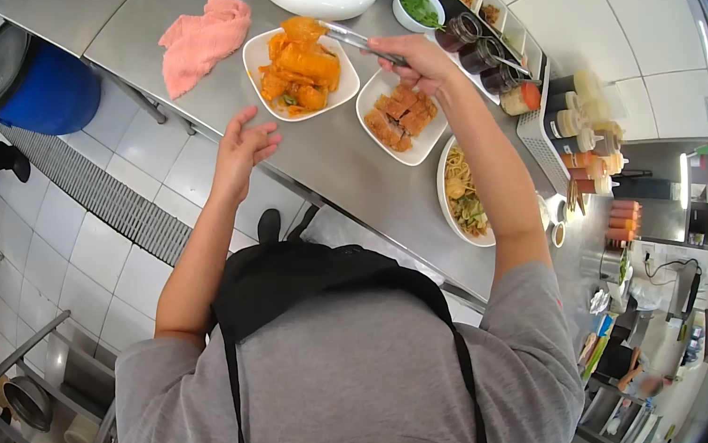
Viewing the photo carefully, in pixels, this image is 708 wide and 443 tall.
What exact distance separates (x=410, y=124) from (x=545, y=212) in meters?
0.39

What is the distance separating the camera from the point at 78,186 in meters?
0.85

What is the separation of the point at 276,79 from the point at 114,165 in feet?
3.63

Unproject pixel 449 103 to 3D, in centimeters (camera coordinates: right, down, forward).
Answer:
(11.9, -13.9, 31.6)

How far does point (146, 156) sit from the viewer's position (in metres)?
0.98

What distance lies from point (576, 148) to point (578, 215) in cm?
36.3

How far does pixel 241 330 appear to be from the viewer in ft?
0.70

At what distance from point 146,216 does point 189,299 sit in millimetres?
1019

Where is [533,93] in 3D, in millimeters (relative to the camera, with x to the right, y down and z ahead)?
(402, -269, 497)

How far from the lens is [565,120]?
469 mm

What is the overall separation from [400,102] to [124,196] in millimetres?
1210

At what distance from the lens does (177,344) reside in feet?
0.82

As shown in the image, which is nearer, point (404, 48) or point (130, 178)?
point (404, 48)

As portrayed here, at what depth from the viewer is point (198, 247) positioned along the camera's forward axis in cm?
31.0

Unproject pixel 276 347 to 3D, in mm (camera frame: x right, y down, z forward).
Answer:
(-58, 99, 206)

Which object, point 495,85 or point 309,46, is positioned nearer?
point 309,46

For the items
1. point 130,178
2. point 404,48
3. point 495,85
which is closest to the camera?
point 404,48

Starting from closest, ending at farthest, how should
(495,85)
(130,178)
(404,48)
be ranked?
(404,48) < (495,85) < (130,178)

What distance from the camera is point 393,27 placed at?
0.47 metres

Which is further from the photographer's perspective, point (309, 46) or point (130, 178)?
point (130, 178)

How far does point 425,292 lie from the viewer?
0.30m

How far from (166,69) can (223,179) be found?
20.7 centimetres

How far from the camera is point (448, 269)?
577mm
